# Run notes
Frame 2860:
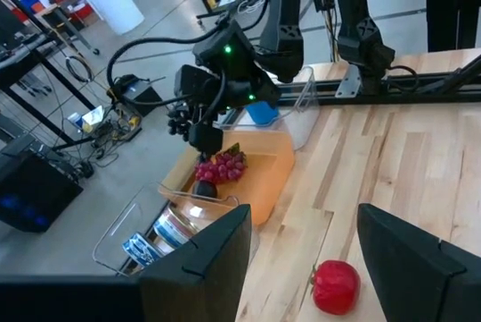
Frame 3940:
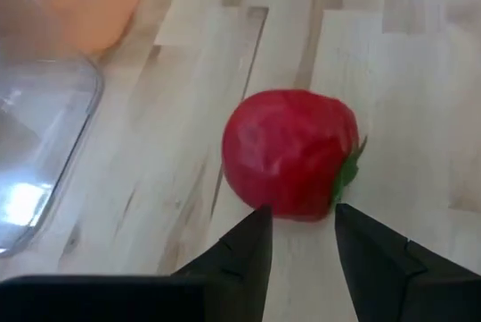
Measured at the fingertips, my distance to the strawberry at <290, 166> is 2 cm.
